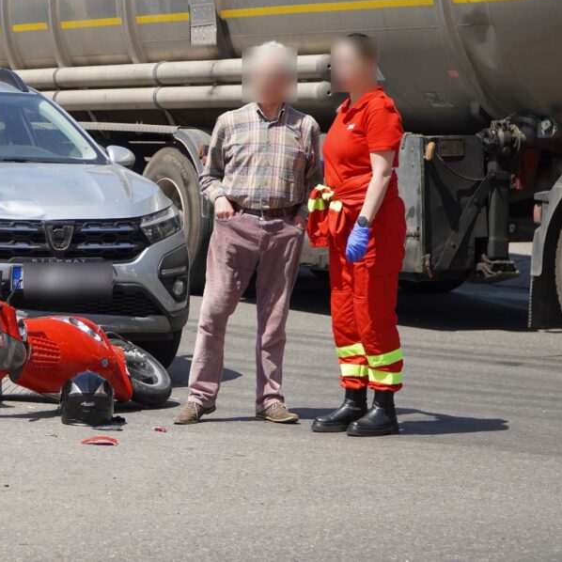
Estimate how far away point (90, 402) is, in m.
7.562
